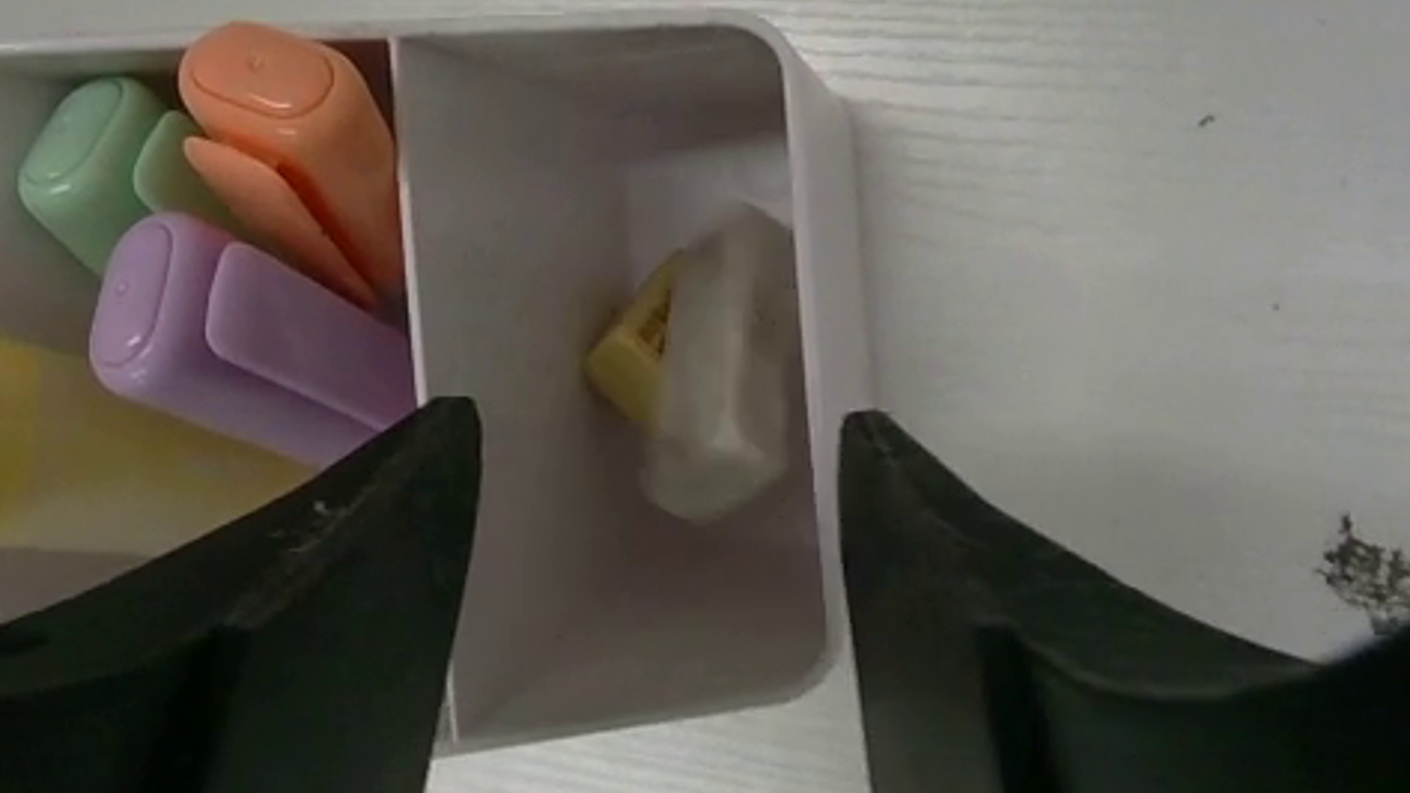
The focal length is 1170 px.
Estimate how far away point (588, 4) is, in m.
0.233
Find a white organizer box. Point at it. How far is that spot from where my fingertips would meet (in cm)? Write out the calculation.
Where the fingertips would meet: pixel (651, 428), depth ~ 14.9 cm
White organizer box: pixel (570, 144), depth ~ 19.2 cm
Ahead = object depth - fingertip depth = 19.2 - 14.9 = 4.3 cm
Right of the fingertips ~ -1.5 cm
Down from the fingertips ~ -4.2 cm
Distance = sqrt(ahead**2 + right**2 + down**2) = sqrt(4.3**2 + (-1.5)**2 + (-4.2)**2) = 6.2 cm
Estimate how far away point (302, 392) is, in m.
0.144
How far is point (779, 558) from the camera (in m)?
0.218
